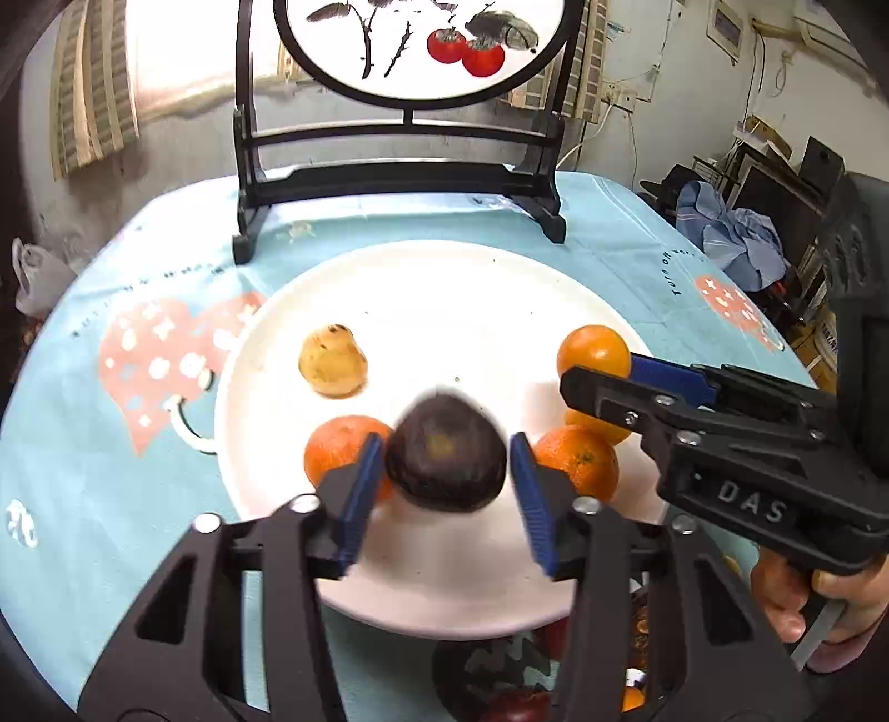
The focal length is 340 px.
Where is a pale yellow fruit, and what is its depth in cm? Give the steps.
Position in the image: (333, 361)
Opposite edges: (314, 331), (349, 396)
Apparent size = sqrt((349 - 314)^2 + (396 - 331)^2) = 74 px
Physical size: about 4.0 cm
Depth = focal length * physical size / apparent size = 340 * 4.0 / 74 = 18.4 cm
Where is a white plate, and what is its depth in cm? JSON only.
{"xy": [266, 389], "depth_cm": 17.4}
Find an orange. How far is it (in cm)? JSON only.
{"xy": [339, 444], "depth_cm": 13.0}
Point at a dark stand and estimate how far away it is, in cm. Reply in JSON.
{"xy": [388, 184], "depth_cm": 33.9}
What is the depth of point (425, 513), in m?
0.15
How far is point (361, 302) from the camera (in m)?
0.24
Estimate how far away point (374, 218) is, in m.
0.35
